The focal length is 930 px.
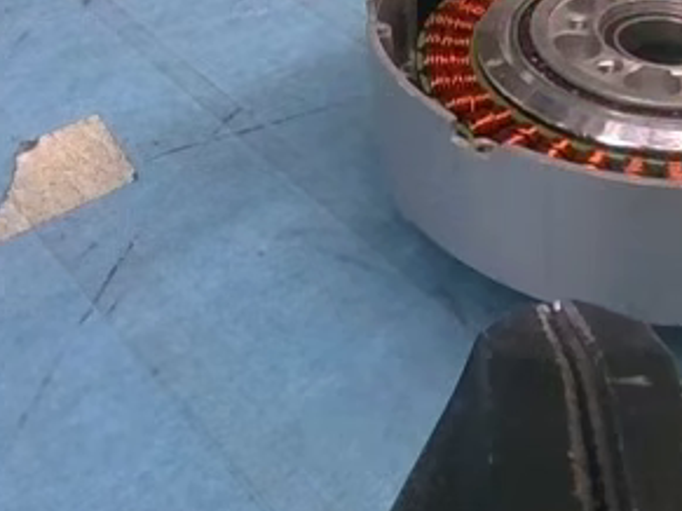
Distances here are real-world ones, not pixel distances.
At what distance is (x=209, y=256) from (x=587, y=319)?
81 millimetres

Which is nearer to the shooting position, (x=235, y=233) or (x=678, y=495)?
(x=678, y=495)

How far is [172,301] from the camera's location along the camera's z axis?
0.486 ft

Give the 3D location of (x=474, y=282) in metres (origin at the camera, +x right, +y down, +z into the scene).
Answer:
(0.021, 0.004, 0.146)

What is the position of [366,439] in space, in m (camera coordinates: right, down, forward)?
(0.004, 0.025, 0.125)

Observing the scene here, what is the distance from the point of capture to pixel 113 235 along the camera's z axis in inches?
6.35

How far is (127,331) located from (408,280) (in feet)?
0.14

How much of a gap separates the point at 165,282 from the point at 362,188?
3.8cm

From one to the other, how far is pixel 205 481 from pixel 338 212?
0.185ft

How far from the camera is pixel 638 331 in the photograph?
0.280 feet

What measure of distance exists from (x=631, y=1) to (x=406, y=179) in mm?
54

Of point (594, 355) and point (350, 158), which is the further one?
point (350, 158)

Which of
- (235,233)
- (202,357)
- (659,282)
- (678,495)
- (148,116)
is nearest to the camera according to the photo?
(678,495)

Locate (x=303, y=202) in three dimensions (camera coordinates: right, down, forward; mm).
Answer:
(-6, -9, 164)

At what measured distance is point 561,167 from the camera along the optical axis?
0.372ft

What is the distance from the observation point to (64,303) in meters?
0.15

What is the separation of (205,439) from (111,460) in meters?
0.01

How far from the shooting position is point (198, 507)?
120mm

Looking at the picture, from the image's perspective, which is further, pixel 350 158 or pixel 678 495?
pixel 350 158

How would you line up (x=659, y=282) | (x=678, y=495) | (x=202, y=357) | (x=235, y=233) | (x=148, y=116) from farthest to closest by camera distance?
(x=148, y=116)
(x=235, y=233)
(x=202, y=357)
(x=659, y=282)
(x=678, y=495)

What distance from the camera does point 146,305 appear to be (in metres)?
0.15

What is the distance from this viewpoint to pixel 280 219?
0.16 meters

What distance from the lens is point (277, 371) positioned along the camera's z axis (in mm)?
135
